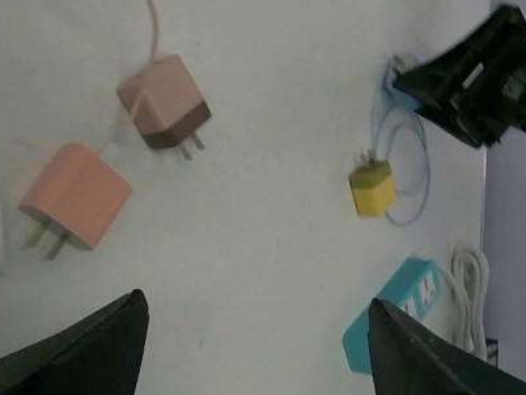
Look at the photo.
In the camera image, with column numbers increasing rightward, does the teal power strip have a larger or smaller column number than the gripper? Larger
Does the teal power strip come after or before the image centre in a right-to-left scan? Before
